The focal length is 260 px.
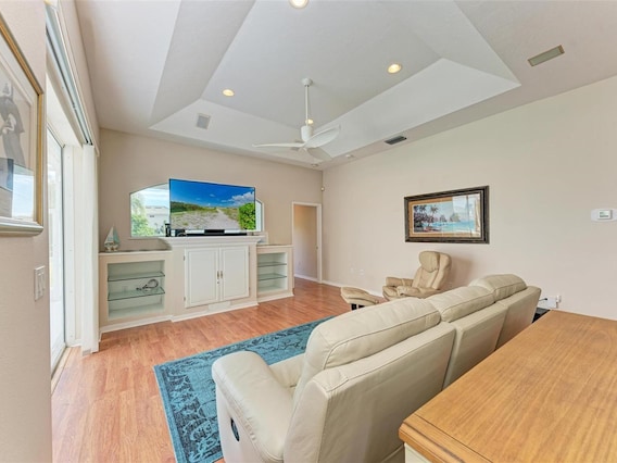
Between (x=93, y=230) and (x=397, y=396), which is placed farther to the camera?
(x=93, y=230)

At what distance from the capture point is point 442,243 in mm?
4180

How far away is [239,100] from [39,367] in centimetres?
365

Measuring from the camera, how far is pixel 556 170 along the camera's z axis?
3.07 metres

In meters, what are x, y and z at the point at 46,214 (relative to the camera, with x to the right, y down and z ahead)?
(-1.19, -0.08, 1.19)

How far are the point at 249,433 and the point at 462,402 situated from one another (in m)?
0.76

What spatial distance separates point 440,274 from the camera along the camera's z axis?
12.2ft

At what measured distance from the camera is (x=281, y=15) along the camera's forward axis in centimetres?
229

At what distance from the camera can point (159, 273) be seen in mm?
4062

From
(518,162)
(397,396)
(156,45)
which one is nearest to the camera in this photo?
(397,396)

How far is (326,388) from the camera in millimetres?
699

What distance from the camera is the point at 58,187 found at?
9.41 feet

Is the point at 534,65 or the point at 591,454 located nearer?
the point at 591,454

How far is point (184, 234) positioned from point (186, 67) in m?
2.33

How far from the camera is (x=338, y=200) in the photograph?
20.0 feet

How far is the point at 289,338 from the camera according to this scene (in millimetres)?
3157

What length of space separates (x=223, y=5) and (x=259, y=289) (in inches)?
168

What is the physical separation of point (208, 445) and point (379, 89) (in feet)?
13.6

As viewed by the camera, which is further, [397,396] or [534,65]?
[534,65]

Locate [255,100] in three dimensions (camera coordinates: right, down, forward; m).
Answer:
(-0.76, -1.91, 3.76)

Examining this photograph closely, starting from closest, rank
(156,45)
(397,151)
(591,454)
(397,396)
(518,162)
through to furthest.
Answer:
(591,454) → (397,396) → (156,45) → (518,162) → (397,151)

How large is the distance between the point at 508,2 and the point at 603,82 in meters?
1.82

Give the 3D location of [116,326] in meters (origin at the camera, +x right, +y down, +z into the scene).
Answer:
(-2.57, 1.28, 3.50)
